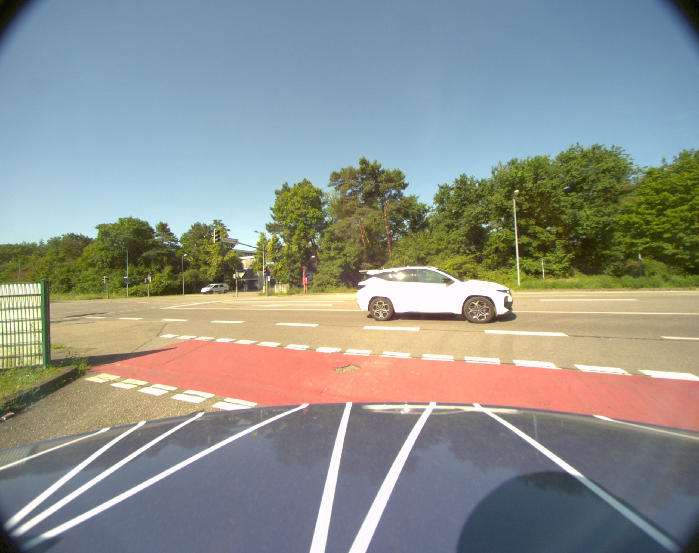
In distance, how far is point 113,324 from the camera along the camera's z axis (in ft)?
33.9

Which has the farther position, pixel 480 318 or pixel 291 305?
pixel 291 305

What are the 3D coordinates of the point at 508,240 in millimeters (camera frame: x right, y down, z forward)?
(17301, -3892, 26967)

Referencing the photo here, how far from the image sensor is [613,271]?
2629 centimetres

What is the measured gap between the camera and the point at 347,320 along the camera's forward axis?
312 inches

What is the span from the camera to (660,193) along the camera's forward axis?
1849 cm

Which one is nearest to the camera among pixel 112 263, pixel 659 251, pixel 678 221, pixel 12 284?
pixel 678 221

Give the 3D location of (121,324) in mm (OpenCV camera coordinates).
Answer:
(-9354, 1973, 10153)

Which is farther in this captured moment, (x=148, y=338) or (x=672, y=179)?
(x=672, y=179)

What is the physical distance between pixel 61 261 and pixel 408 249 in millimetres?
75367

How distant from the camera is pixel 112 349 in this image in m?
6.16

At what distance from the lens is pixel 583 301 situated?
968 cm

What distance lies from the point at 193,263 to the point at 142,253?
34.1 ft

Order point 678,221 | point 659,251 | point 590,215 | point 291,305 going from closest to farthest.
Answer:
point 291,305 < point 678,221 < point 659,251 < point 590,215

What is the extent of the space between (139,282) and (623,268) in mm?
69636

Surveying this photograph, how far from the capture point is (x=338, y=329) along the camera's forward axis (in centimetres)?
728

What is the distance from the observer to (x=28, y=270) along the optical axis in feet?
188

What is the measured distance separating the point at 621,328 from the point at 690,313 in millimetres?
3458

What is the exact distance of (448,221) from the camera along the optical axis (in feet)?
108

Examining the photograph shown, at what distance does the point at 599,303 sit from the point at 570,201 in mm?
20852

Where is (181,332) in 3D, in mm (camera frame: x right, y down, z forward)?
(-5414, 1809, 7948)

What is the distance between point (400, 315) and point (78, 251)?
80.7 meters

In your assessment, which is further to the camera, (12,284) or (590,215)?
(12,284)
